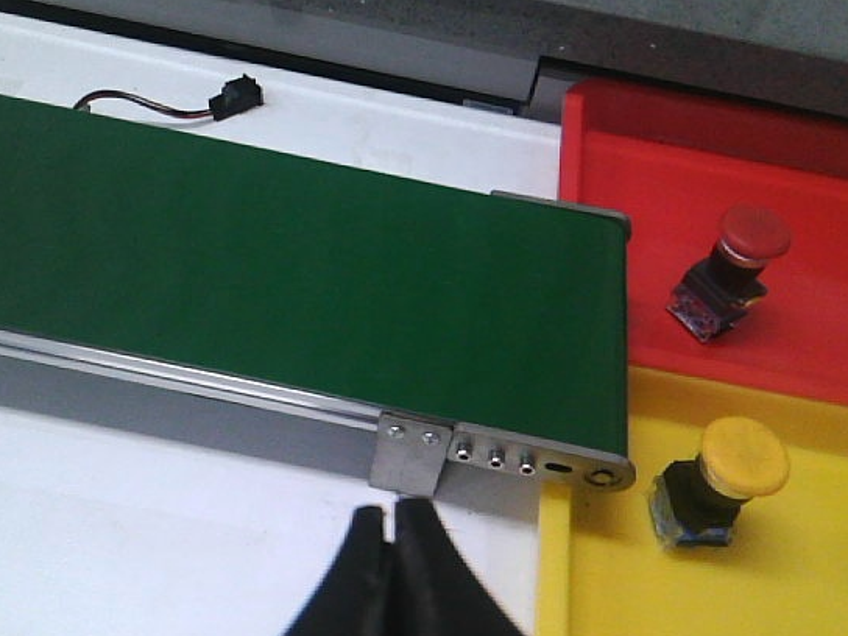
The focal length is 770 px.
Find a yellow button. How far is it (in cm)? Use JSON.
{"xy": [745, 463], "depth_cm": 32.8}
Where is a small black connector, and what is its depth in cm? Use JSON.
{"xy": [240, 94], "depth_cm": 54.2}
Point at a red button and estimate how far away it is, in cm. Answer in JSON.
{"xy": [753, 231], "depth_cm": 41.0}
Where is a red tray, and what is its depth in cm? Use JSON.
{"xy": [663, 156], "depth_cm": 56.3}
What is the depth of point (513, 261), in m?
0.393
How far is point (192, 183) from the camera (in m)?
0.401
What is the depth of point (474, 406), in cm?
34.0
